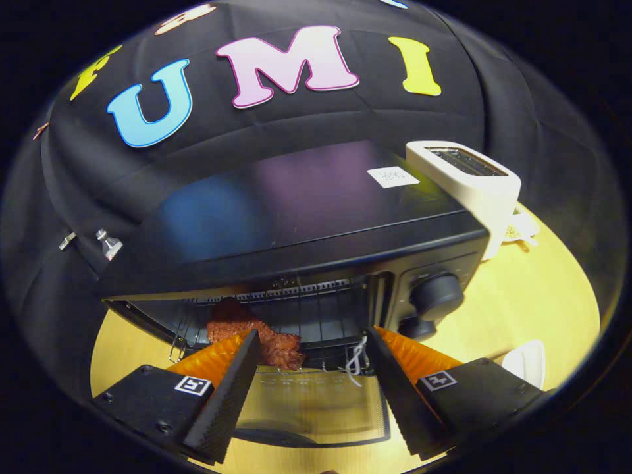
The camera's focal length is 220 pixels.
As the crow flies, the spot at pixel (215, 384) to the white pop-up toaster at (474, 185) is 31cm.
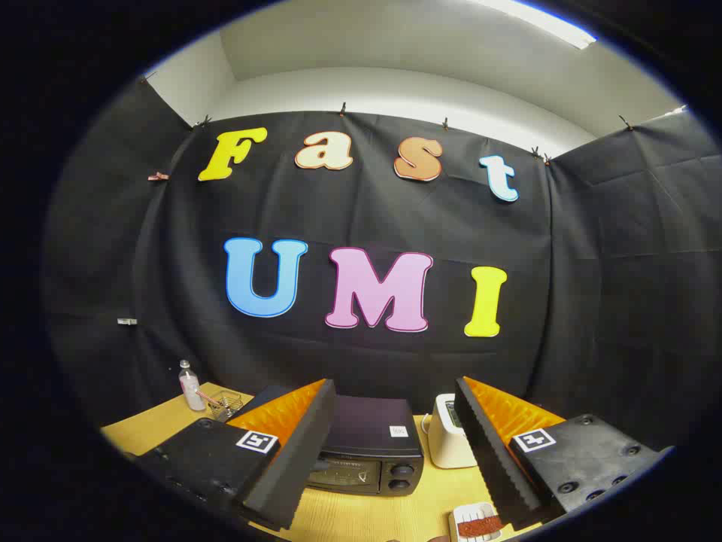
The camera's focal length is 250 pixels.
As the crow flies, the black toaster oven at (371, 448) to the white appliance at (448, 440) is 19cm.
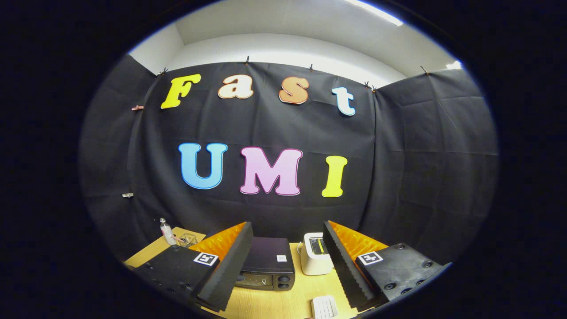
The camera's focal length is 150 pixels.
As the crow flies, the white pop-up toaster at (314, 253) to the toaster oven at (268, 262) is 20cm.
